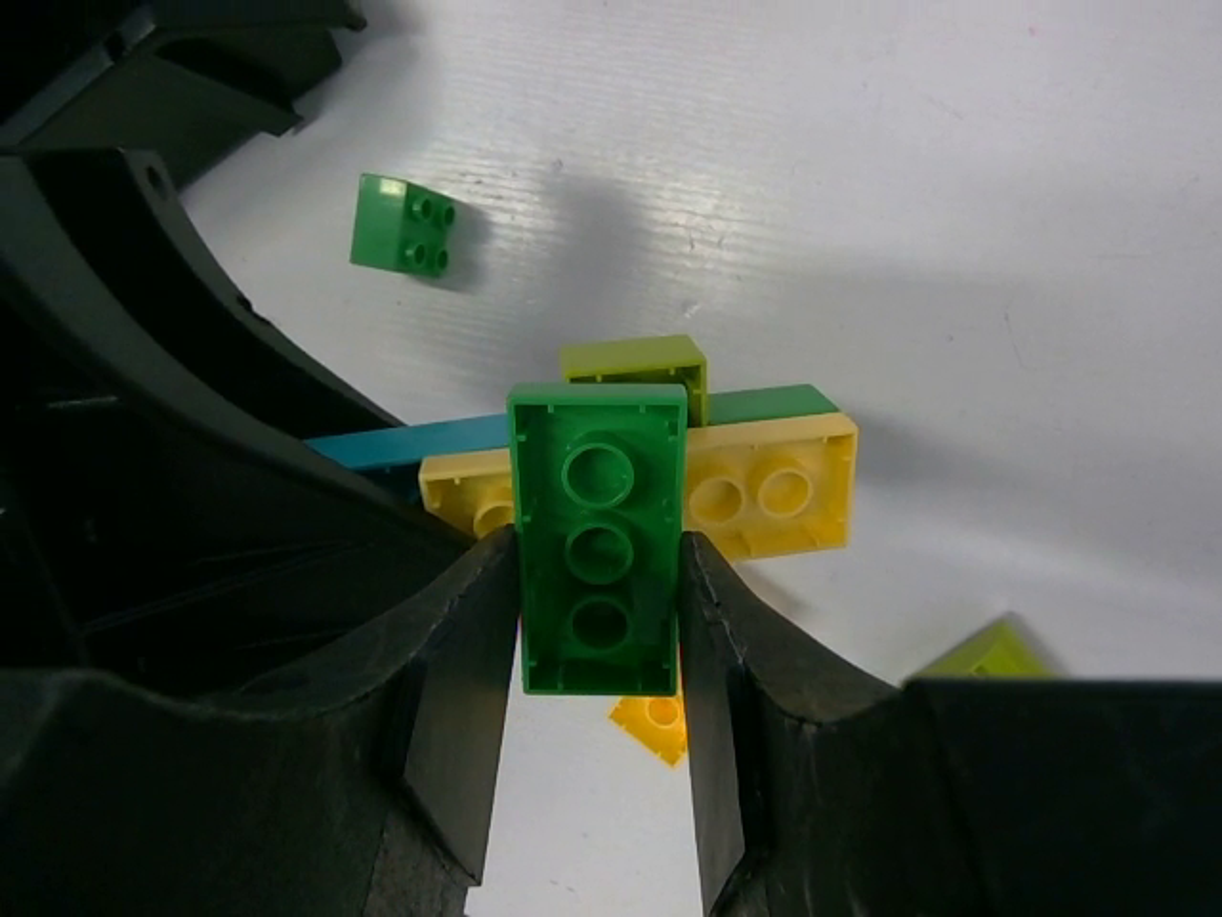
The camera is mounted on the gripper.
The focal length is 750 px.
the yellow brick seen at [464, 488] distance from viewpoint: 16.0 cm
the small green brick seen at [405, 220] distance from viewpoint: 26.0 cm
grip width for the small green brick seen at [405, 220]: 3.3 cm
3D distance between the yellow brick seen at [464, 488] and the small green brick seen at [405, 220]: 14.0 cm
